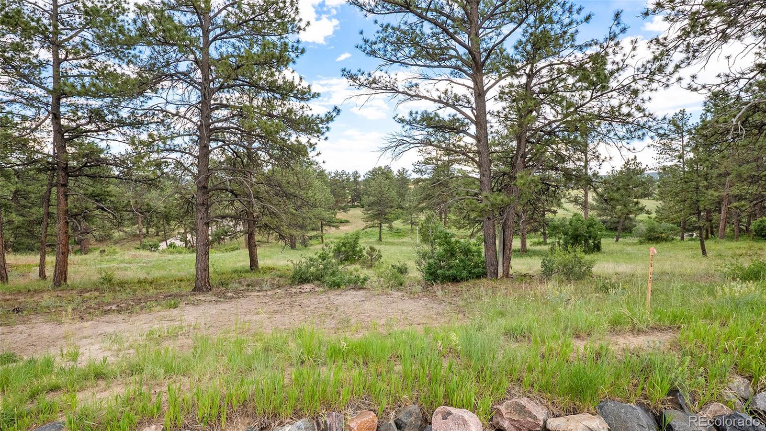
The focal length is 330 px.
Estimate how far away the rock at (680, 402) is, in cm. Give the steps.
Opposite edges: (671, 389), (688, 412)
Real size ~ 28.1 cm
Apparent size = sqrt((688 - 671)**2 + (412 - 389)**2) = 29 px
Distance from the camera = focal length * real size / apparent size = 330 * 28.1 / 29 = 319.8 cm
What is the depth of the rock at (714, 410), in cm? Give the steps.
Opposite edges: (700, 412), (727, 406)
Real size ~ 26.4 cm
Apparent size = sqrt((727 - 700)**2 + (412 - 406)**2) = 28 px
Distance from the camera = focal length * real size / apparent size = 330 * 26.4 / 28 = 311.1 cm
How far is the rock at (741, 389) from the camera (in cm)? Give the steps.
Opposite edges: (728, 387), (751, 387)
Real size ~ 23.3 cm
Apparent size = 751 - 728 = 23 px
Distance from the camera = focal length * real size / apparent size = 330 * 23.3 / 23 = 334.3 cm
